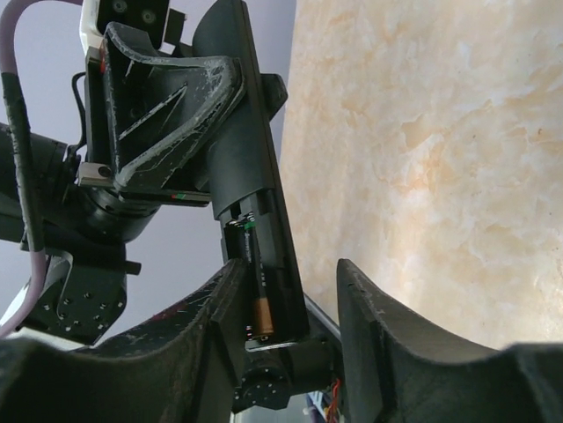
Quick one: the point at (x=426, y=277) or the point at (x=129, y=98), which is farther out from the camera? The point at (x=426, y=277).
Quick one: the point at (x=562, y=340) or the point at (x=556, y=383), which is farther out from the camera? The point at (x=562, y=340).
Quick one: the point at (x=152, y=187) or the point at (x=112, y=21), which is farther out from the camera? The point at (x=112, y=21).
